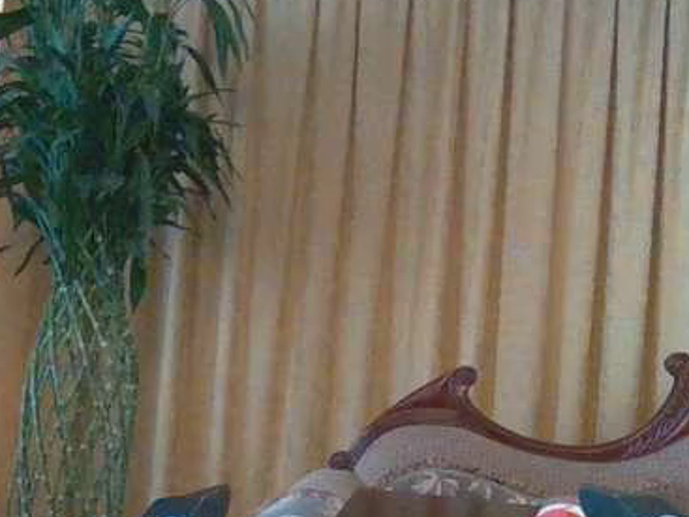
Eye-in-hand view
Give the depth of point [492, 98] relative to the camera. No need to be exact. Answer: 2.5 m
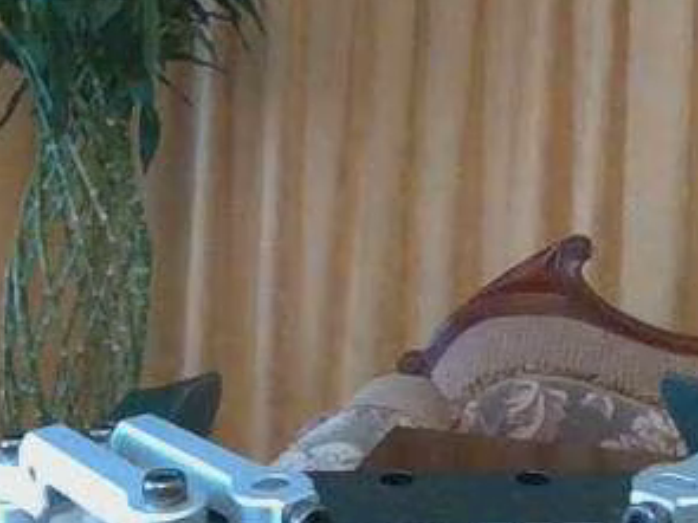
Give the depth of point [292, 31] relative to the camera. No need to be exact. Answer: 2.5 m
